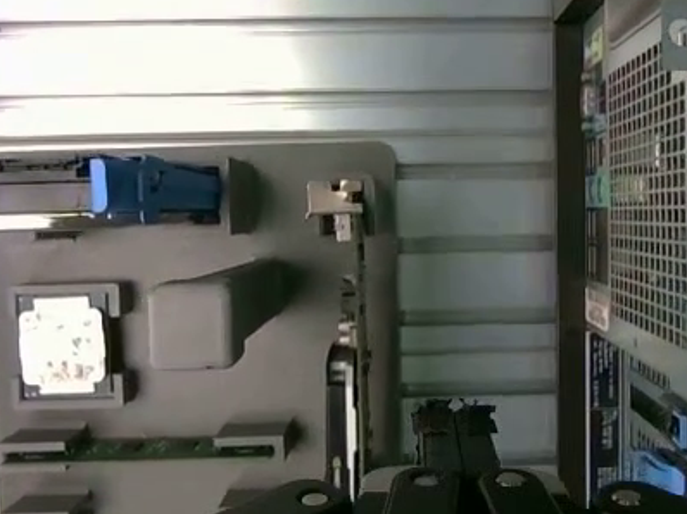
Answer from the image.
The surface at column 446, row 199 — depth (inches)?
14.4 inches
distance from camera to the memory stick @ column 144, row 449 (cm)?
36.6 centimetres
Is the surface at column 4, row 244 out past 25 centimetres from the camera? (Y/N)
Y
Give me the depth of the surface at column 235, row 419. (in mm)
378 millimetres
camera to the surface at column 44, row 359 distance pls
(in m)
0.368 metres
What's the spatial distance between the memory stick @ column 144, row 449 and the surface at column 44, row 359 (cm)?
6.9 centimetres
